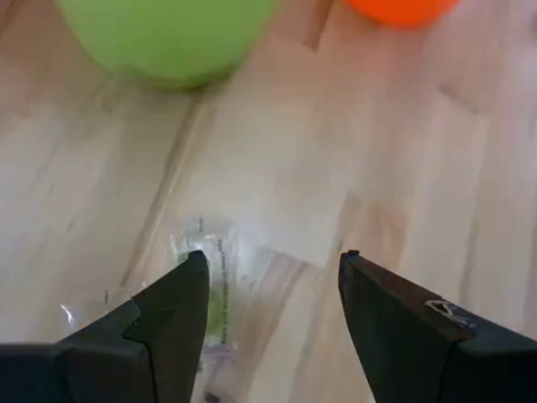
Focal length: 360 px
The in-plane displacement between the gripper axis and the green bucket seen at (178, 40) amounts to 3.7 cm left and 6.8 cm up.
To be level with the green bucket, the gripper must still advance 6.9 cm.
